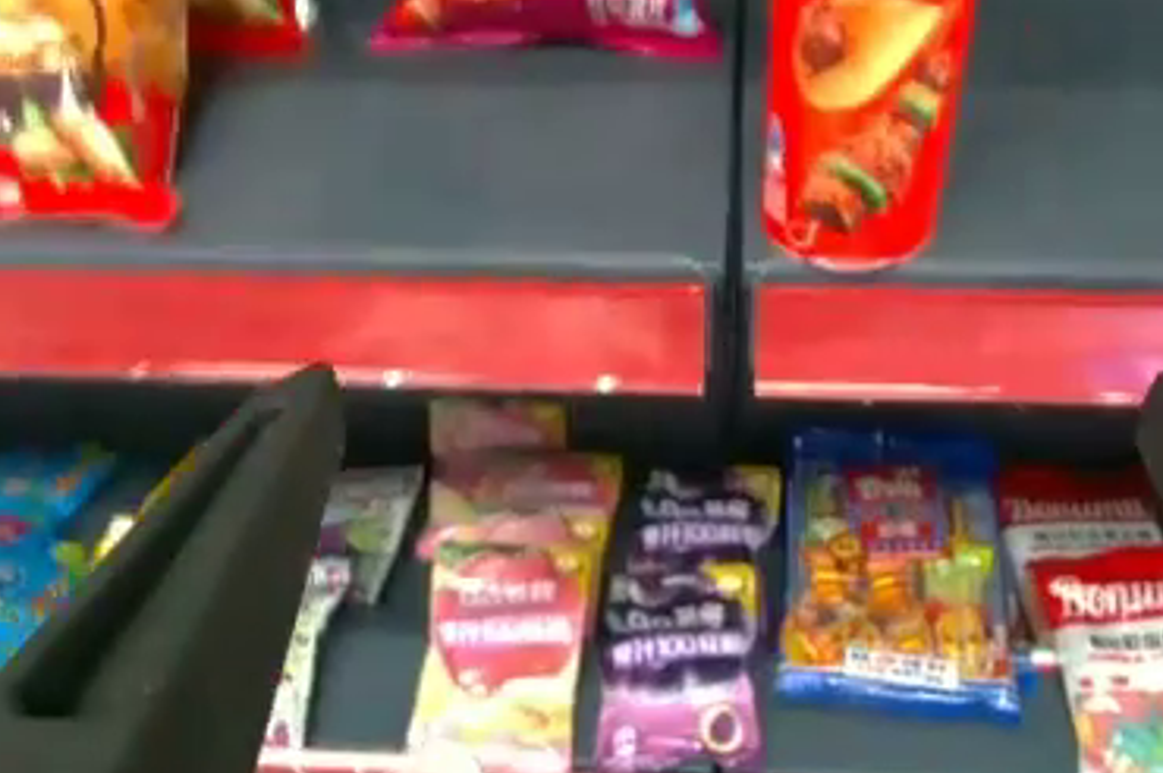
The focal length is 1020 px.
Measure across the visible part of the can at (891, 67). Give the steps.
Actual size ~ 6.0 cm
Edge pixels: (770, 61), (962, 71)
Size in pixels = sqrt((962 - 770)**2 + (71 - 61)**2) = 192 px
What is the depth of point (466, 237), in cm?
37.6
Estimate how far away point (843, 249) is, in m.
0.353
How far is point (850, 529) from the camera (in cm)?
75.2
